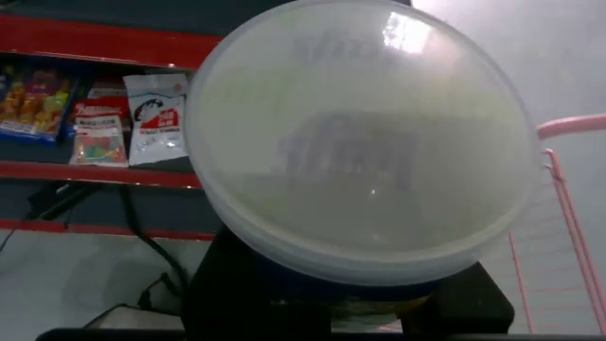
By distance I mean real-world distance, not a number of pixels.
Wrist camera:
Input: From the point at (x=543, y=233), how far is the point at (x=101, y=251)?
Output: 168.1 cm
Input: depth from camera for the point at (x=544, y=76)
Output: 160.3 cm
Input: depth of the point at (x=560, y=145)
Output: 143.0 cm
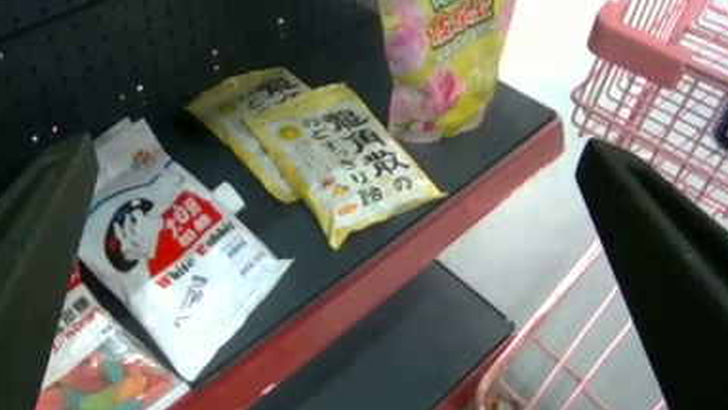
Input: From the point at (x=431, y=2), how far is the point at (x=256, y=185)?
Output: 24.4 cm
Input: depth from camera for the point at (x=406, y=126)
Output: 66.9 cm
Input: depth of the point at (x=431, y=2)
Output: 60.2 cm
